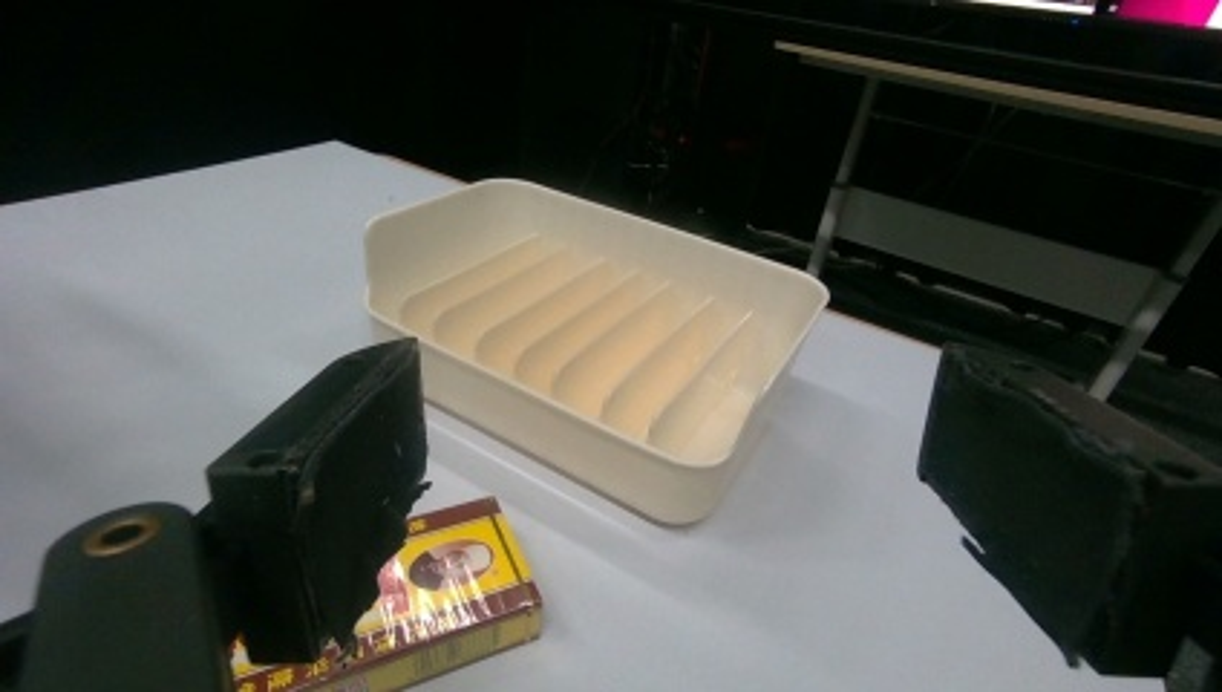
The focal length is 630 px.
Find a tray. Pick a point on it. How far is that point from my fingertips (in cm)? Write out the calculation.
Where the fingertips would meet: pixel (659, 381), depth: about 11.2 cm
Tray: pixel (577, 419), depth: about 28.9 cm
Forward = object depth - fingertip depth = 28.9 - 11.2 = 17.7 cm
Right of the fingertips: about -2.3 cm
Down from the fingertips: about 2.8 cm
Straight-line distance = sqrt(forward^2 + right^2 + down^2) = sqrt(17.7^2 + (-2.3)^2 + 2.8^2) = 18.1 cm
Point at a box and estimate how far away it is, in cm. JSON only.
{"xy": [439, 586], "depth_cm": 23.6}
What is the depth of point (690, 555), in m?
0.29
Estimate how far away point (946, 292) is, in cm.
209.9
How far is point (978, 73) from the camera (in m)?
0.98
